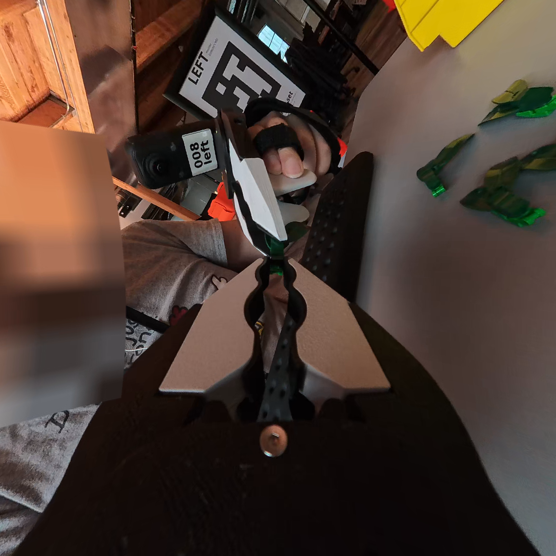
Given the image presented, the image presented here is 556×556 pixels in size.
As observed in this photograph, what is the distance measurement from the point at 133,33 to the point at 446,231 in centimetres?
405.7

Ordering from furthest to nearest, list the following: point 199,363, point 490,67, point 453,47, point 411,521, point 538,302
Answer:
point 453,47
point 490,67
point 538,302
point 199,363
point 411,521

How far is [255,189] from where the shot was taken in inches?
6.04

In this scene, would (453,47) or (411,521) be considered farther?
(453,47)

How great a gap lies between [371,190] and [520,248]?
17.9 centimetres

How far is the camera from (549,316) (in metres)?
0.101

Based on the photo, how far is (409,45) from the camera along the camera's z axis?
0.382 metres

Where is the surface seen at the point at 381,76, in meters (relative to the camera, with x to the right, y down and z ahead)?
(0.190, -0.370, 0.429)

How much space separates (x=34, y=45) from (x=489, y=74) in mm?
4584

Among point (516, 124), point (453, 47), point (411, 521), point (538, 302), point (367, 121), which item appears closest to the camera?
point (411, 521)

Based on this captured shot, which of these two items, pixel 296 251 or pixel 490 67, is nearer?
pixel 490 67

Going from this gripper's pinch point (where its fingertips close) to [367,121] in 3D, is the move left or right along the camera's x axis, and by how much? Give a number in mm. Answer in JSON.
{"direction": "right", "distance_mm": 151}

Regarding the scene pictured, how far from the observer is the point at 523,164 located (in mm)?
132

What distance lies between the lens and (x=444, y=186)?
184mm

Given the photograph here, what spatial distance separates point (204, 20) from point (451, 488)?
817 mm

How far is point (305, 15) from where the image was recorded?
491.2 centimetres

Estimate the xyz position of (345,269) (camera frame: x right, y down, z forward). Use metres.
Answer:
(0.064, -0.008, 0.222)

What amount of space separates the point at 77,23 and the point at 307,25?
107.39 inches

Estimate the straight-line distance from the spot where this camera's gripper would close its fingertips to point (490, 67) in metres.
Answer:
0.252

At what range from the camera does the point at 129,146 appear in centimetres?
20.2

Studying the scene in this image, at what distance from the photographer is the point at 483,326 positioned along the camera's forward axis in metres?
0.120

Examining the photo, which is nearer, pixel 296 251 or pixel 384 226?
pixel 384 226

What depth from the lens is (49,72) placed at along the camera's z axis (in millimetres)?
2913

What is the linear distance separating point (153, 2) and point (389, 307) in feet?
21.796

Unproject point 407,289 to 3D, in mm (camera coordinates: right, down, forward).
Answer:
(94, 9, 170)

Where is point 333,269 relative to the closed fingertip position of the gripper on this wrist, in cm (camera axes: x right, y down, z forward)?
(5.6, 0.5, 7.6)

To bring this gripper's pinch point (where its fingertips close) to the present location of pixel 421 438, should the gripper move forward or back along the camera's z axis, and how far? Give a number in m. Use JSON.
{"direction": "back", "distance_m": 0.099}
